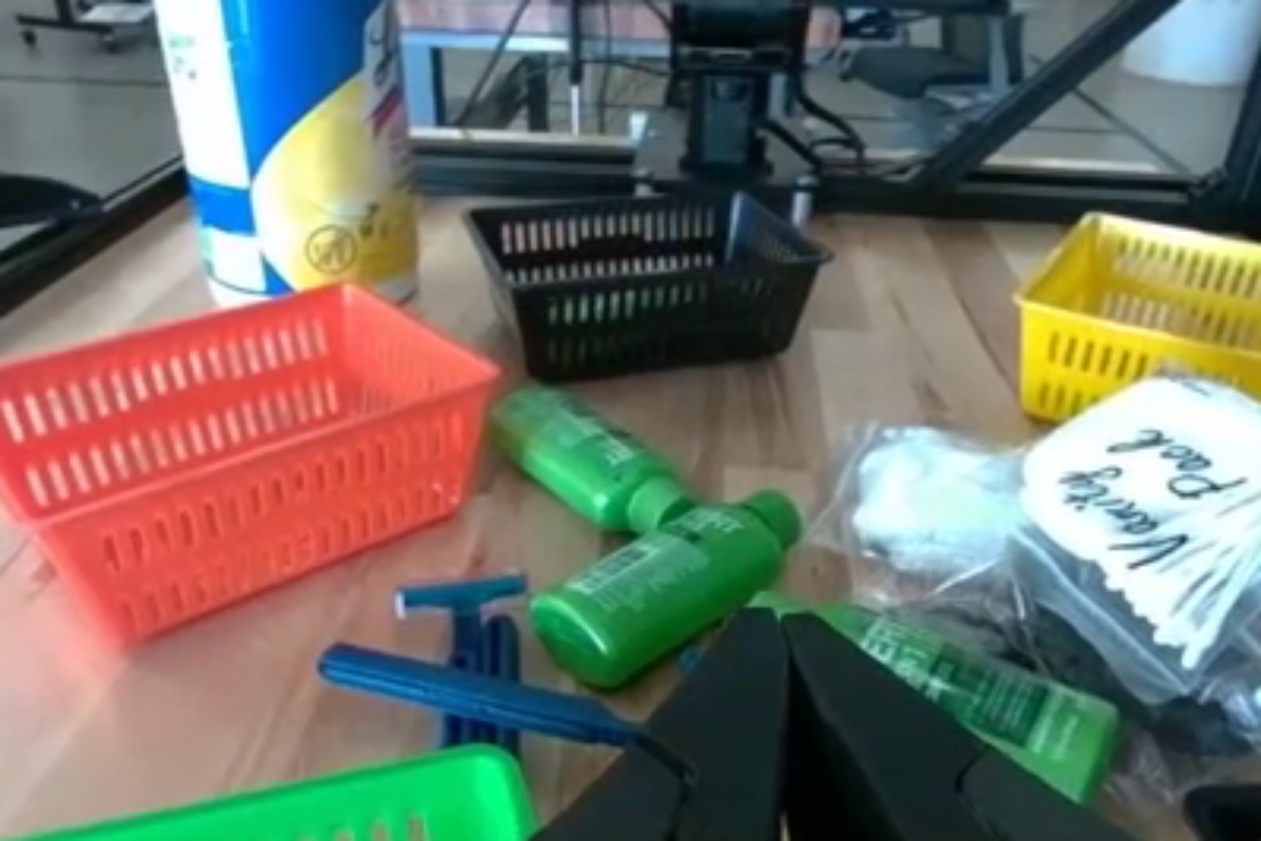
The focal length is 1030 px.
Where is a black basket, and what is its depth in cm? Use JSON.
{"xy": [646, 282], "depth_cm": 45.6}
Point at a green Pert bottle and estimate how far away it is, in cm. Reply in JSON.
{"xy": [1050, 725], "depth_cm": 26.1}
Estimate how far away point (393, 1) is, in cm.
48.4
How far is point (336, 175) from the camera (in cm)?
48.9
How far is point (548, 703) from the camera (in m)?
0.276
